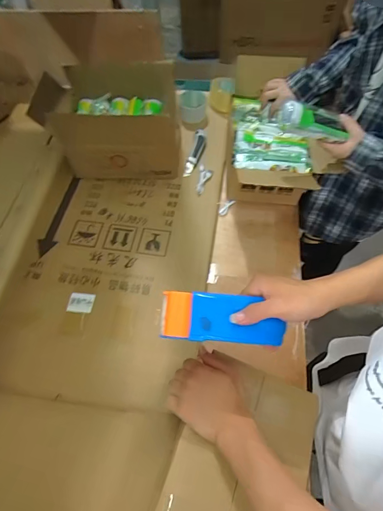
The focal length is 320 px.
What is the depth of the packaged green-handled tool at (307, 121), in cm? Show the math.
Edges: (276, 113), (348, 134)
True span across the view ≈ 14.3 cm
Span in pixels = sqrt((348 - 276)^2 + (134 - 113)^2) = 75 px
Distance = focal length * true span / span in pixels = 320 * 14.3 / 75 = 61.0 cm
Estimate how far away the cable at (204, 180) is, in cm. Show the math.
Edges: (202, 164), (198, 195)
True span across the view ≈ 7.8 cm
Span in pixels = sqrt((202 - 198)^2 + (195 - 164)^2) = 31 px
Distance = focal length * true span / span in pixels = 320 * 7.8 / 31 = 80.5 cm
